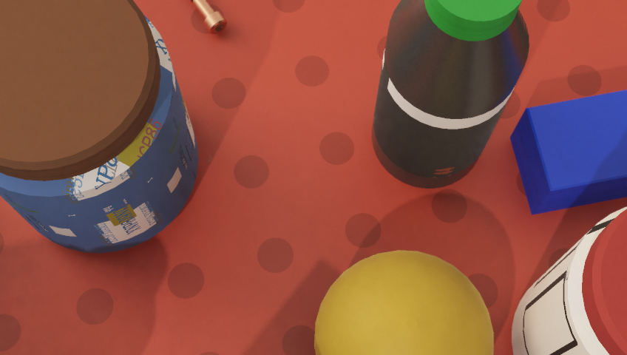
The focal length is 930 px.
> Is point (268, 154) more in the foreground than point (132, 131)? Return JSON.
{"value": false}
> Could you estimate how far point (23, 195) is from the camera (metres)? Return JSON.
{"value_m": 0.316}
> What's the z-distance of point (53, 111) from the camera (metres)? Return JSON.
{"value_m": 0.302}
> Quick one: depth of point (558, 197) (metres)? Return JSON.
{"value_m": 0.380}
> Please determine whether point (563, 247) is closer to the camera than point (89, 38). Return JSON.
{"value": false}
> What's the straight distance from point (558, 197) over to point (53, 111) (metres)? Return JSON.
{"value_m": 0.202}
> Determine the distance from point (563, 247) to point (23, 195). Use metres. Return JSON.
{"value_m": 0.220}
